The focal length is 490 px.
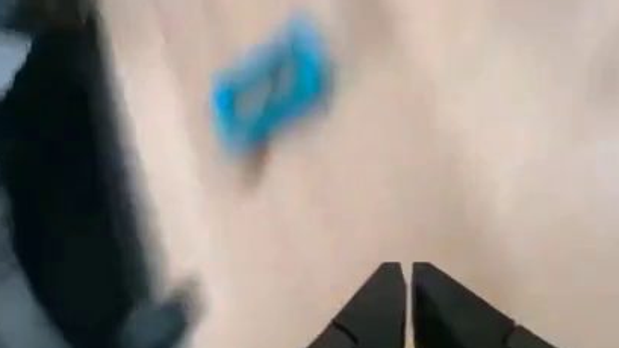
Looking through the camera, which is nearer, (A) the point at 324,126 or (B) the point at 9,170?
(A) the point at 324,126

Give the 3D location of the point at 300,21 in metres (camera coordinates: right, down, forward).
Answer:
(-0.004, -0.080, 0.263)

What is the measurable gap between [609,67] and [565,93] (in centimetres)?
1.9

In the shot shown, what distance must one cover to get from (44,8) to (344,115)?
0.215 metres

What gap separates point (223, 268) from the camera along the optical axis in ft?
0.885

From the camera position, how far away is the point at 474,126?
8.27 inches

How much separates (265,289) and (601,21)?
19.7 centimetres

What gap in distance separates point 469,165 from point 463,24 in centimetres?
6.4

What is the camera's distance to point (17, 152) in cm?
37.0

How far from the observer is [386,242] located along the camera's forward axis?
8.81 inches

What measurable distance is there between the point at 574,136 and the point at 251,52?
0.564ft

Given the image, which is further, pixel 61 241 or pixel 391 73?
pixel 61 241

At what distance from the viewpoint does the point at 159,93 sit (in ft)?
1.017

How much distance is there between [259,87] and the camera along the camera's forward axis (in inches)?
10.10

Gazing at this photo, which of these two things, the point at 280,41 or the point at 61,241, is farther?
the point at 61,241

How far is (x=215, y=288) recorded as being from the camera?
10.66 inches

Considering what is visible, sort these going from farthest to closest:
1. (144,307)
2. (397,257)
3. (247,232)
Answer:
(144,307) → (247,232) → (397,257)

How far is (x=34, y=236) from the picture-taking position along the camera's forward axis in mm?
355

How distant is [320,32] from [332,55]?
0.015 m

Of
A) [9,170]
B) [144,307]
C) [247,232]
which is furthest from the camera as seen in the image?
[9,170]

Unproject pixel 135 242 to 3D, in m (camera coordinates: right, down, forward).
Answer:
(-0.104, 0.042, 0.305)

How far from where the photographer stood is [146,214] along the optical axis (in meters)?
0.304

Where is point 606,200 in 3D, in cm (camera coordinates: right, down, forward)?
(11.6, 1.0, 18.0)
